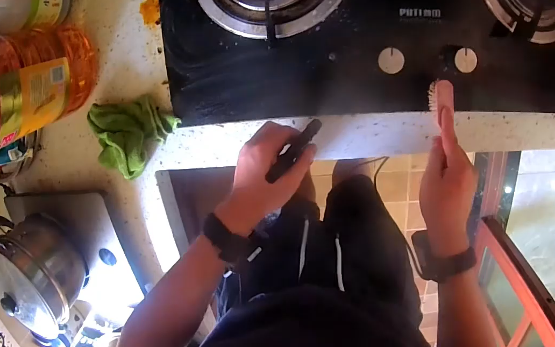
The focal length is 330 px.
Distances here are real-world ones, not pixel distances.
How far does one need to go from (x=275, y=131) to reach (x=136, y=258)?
42.8 cm

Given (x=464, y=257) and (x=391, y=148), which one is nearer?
(x=464, y=257)

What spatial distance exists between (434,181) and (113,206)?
55.6cm

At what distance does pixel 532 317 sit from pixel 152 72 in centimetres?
129.8

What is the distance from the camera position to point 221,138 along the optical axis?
0.499 metres

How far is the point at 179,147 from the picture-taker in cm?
51.7

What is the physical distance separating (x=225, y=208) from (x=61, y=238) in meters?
0.395

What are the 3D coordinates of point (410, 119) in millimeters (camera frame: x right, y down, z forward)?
(193, -80, 452)

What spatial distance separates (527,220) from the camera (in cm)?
127.6

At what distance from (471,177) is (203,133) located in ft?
1.257

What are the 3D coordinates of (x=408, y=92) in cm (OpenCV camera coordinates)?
(18.5, -11.7, 43.5)

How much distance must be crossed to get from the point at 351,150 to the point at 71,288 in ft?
1.942

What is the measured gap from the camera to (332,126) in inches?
18.53

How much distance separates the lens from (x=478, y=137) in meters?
0.447

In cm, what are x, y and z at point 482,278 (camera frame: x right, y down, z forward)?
(94.0, 49.5, 126.1)

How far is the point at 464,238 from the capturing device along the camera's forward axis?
1.176 feet

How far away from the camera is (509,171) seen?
47.36 inches

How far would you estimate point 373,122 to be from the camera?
0.459 meters

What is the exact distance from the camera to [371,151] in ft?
1.562
